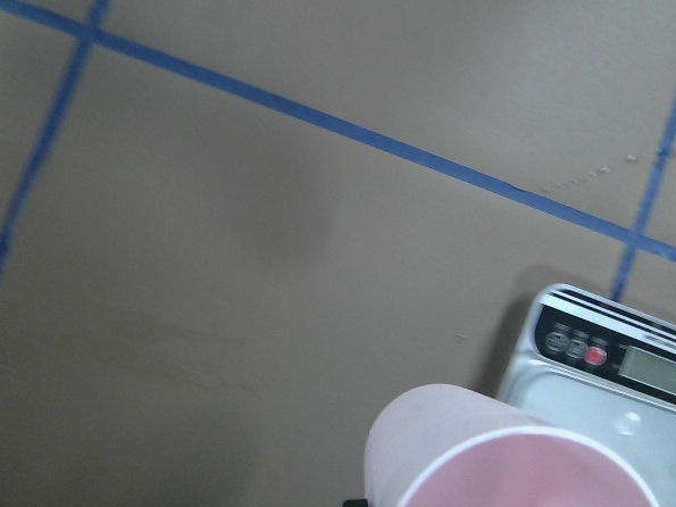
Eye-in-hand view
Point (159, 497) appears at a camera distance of 335 millimetres.
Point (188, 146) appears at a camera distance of 333 millimetres.
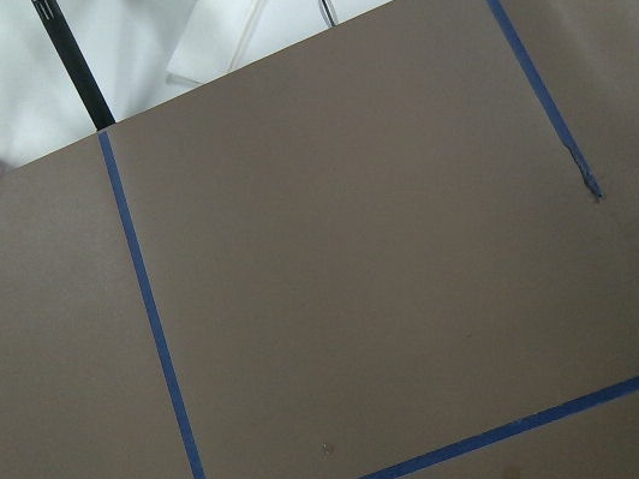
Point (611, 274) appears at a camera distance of 453 millimetres.
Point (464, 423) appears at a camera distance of 449 millimetres.
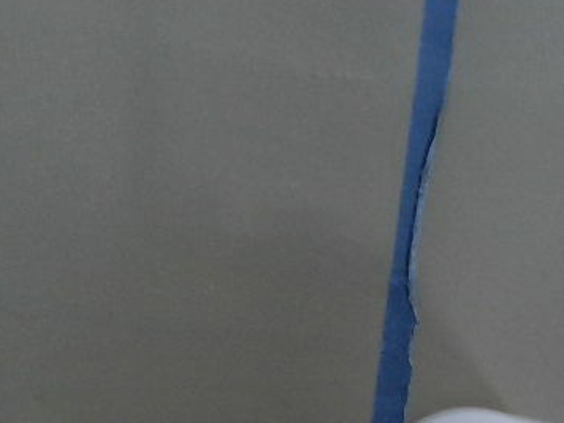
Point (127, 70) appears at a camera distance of 207 millimetres.
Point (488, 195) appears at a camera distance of 212 millimetres.
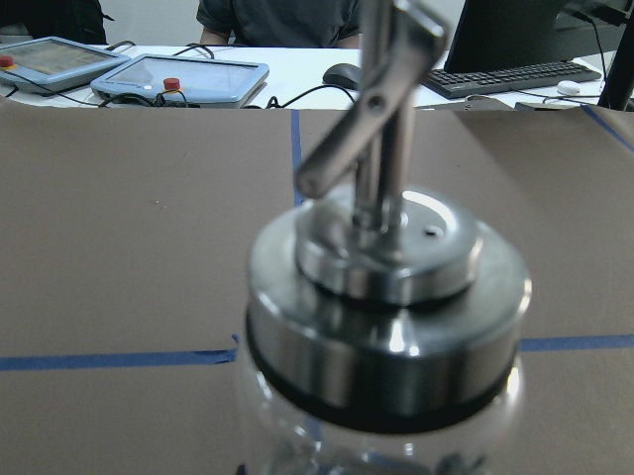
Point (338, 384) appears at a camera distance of 152 millimetres.
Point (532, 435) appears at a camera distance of 247 millimetres.
